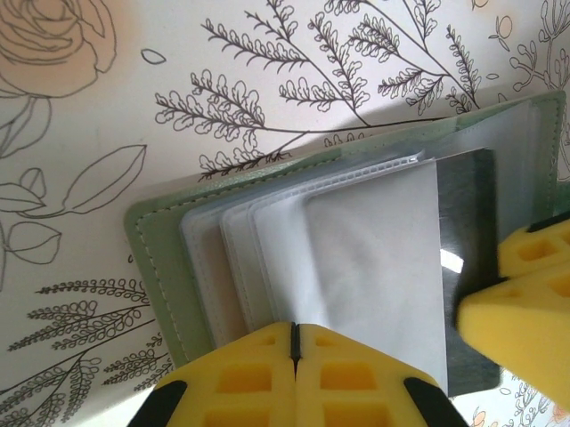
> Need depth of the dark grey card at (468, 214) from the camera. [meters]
0.111 m
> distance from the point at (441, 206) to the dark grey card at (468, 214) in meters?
0.012 m
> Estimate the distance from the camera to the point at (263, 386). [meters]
0.071 m
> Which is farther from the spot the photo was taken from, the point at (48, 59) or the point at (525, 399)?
The point at (525, 399)
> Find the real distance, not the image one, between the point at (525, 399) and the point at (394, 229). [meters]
0.180 m
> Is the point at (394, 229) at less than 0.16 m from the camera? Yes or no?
Yes
